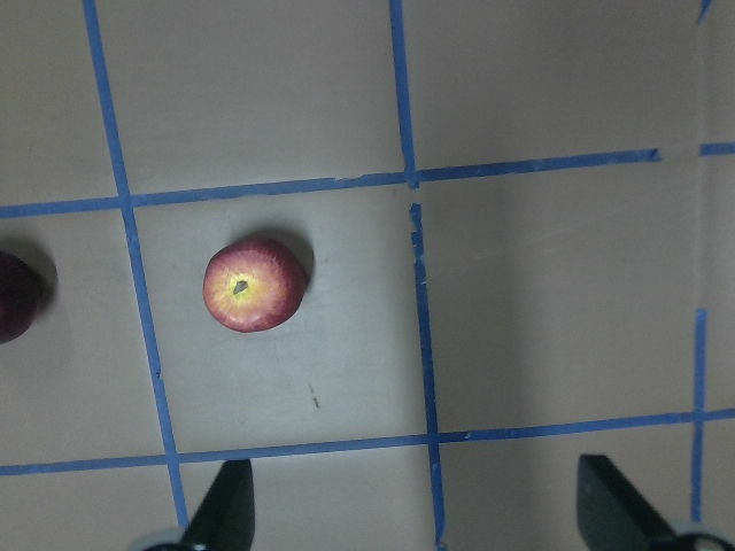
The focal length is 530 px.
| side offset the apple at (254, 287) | left by 101 millimeters |
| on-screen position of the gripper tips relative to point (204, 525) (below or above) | above |
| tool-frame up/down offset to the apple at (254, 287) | up by 23 millimeters |
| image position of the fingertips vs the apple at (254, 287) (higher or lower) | lower |
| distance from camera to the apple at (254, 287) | 398 millimeters |
